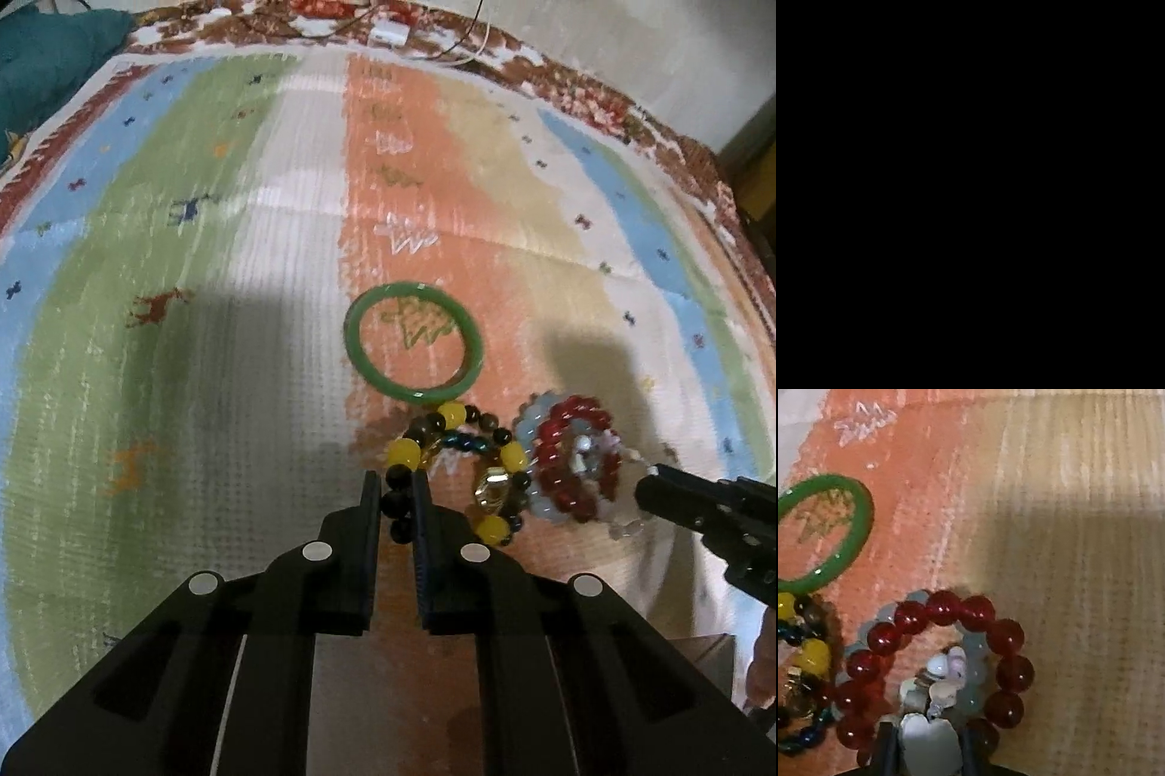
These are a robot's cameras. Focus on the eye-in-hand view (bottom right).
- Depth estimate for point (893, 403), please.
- approximately 26 centimetres
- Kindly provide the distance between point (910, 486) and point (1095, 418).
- approximately 10 centimetres
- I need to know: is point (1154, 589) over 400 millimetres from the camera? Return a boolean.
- false
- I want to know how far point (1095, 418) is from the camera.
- approximately 21 centimetres
